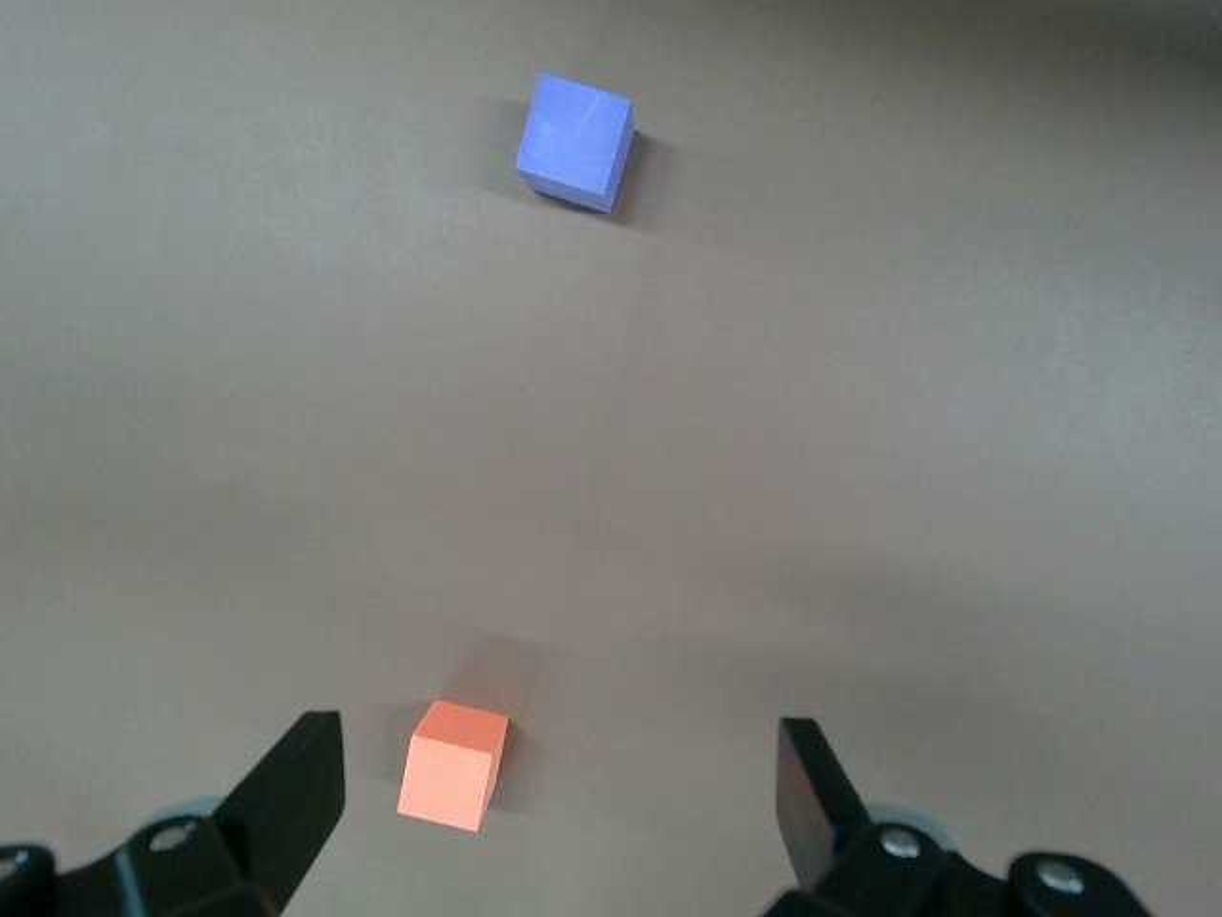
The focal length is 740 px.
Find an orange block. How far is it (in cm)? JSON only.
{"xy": [455, 746], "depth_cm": 53.0}
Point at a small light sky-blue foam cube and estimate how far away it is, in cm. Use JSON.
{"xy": [579, 125], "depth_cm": 45.8}
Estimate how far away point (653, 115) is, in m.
0.511
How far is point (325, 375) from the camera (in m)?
0.549
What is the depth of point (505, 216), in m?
0.526
